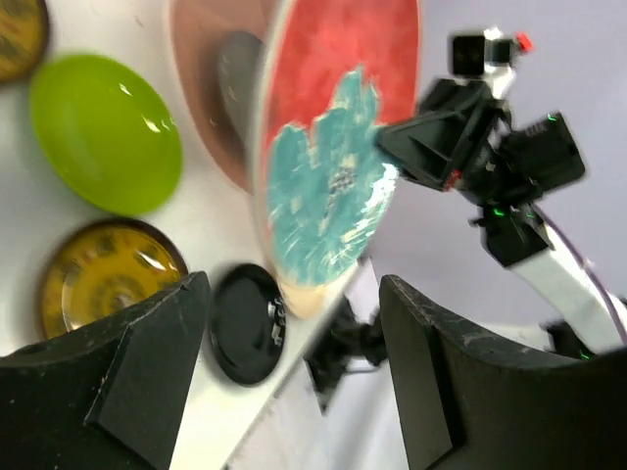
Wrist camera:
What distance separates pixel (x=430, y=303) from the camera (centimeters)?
That's 10.9 cm.
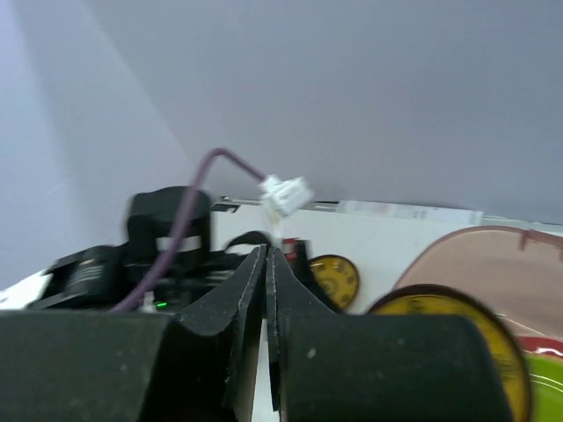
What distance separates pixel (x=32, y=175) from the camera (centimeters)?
That's 75.2 cm.
